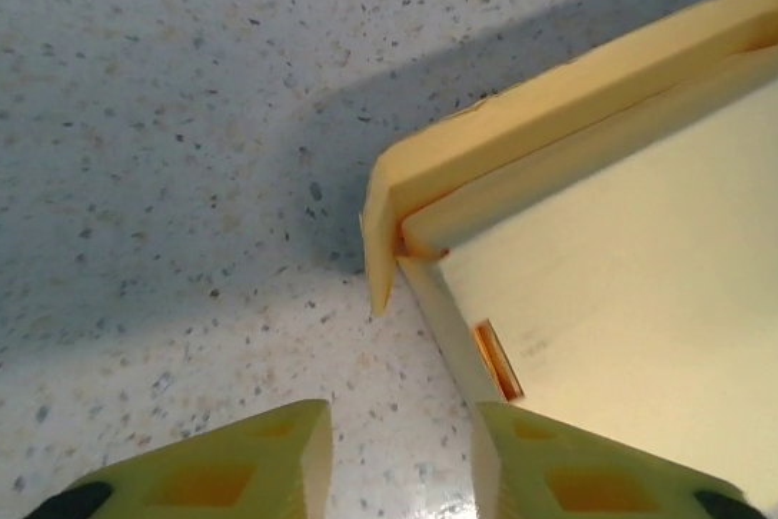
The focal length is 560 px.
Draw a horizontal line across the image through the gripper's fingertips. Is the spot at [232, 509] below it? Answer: yes
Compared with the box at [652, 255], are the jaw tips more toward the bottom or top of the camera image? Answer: bottom
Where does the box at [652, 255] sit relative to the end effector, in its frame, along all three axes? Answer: 6.3 centimeters to the right, 0.2 centimeters up, 5.5 centimeters forward
